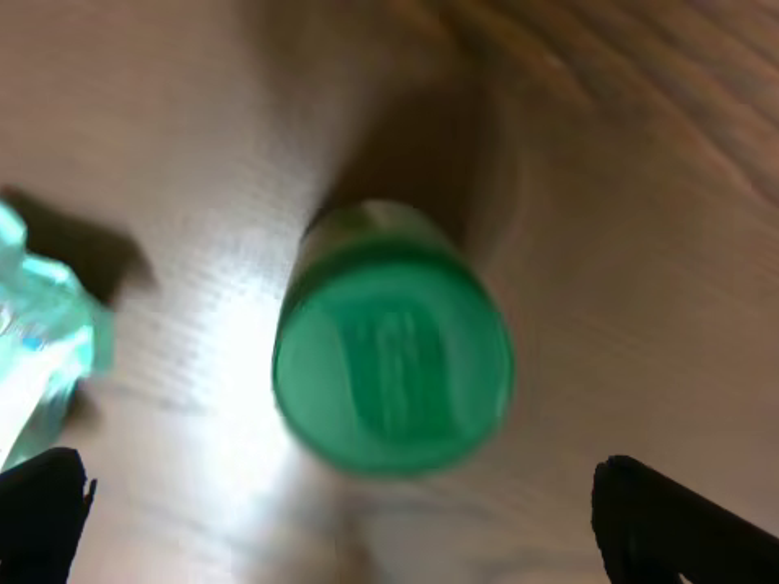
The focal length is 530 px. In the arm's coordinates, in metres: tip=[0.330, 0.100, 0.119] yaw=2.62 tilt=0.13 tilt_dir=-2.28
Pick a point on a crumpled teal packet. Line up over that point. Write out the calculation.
Crumpled teal packet: pixel (0, 352)
Where the gripper would land: (332, 361)
Gap right in the image: about -0.118 m
Gap up in the image: about -0.018 m
Image right, in the arm's axes = (cos(yaw), sin(yaw)) = (cos(2.62), sin(2.62)) = (-0.867, 0.498)
Image up, in the arm's axes = (-sin(yaw), cos(yaw)) = (-0.498, -0.867)
Move = gap right * image right + gap up * image up = -0.118 * (-0.867, 0.498) + (-0.018) * (-0.498, -0.867) = (0.111, -0.043) m
New position = tip + move = (0.330, 0.100) + (0.111, -0.043) = (0.441, 0.057) m
Distance to move = sqrt(0.111^2 + (-0.043)^2) = 0.119 m
Lined up before moving (within 0.02 m)? 0.119 >= 0.02, so no
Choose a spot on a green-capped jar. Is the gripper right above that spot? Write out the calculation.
Green-capped jar: pixel (394, 361)
Where the gripper would land: (332, 361)
Gap right in the image: about 0.017 m
Gap up in the image: about -0.001 m
Image right, in the arm's axes = (cos(yaw), sin(yaw)) = (cos(2.62), sin(2.62)) = (-0.867, 0.498)
Image up, in the arm's axes = (-sin(yaw), cos(yaw)) = (-0.498, -0.867)
Move = gap right * image right + gap up * image up = 0.017 * (-0.867, 0.498) + (-0.001) * (-0.498, -0.867) = (-0.014, 0.009) m
New position = tip + move = (0.330, 0.100) + (-0.014, 0.009) = (0.316, 0.109) m
Distance to move = sqrt((-0.014)^2 + 0.009^2) = 0.017 m
Lined up (within 0.02 m)? 0.017 < 0.02, so yes
